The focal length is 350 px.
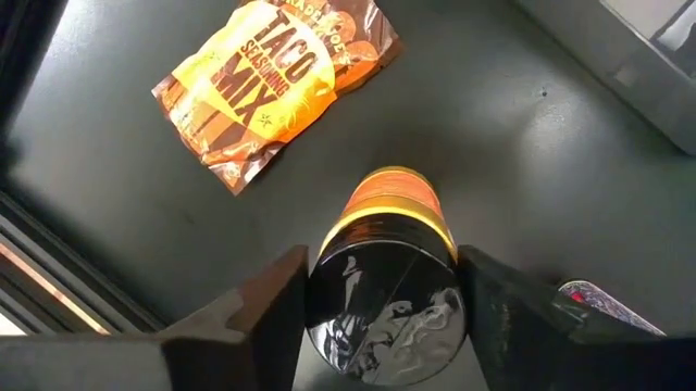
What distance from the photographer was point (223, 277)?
23.6 cm

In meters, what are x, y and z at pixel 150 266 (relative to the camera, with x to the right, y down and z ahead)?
(-0.141, 0.048, 0.245)

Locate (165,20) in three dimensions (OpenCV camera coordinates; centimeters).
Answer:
(-10.6, -10.2, 19.9)

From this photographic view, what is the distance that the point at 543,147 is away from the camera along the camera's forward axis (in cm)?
17.9

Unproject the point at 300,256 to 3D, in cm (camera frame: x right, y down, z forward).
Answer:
(-1.4, 1.6, 9.5)

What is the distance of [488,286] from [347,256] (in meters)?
0.035

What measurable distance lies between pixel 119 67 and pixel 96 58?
1.6 centimetres

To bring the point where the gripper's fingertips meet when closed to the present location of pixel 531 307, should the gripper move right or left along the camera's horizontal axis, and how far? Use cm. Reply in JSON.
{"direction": "right", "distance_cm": 2.4}

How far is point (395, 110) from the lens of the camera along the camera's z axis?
18.8 cm

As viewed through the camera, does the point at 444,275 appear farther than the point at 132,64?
No

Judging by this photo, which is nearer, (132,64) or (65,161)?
(132,64)

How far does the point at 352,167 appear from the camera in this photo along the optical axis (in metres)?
0.200

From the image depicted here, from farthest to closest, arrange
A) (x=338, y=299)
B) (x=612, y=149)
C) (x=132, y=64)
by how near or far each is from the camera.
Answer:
(x=132, y=64), (x=612, y=149), (x=338, y=299)

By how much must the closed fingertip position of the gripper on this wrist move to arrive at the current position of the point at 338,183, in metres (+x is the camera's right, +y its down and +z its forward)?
(-0.017, -0.028, 0.095)

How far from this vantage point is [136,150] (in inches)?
8.77

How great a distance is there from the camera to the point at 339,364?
9.4 cm

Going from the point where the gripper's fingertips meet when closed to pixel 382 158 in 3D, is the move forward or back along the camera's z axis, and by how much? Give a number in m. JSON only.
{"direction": "forward", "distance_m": 0.086}

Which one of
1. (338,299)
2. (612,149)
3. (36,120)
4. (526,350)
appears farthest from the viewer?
(36,120)

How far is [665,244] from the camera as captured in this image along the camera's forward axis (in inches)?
7.03

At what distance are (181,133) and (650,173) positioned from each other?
0.245 metres

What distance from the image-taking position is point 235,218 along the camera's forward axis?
22.3cm

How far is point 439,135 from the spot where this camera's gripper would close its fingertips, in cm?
10.0

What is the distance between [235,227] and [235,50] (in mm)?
106

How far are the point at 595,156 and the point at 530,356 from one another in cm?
14.7

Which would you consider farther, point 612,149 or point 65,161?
point 65,161

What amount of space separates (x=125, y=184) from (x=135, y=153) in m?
0.023

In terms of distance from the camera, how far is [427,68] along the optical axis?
180 millimetres
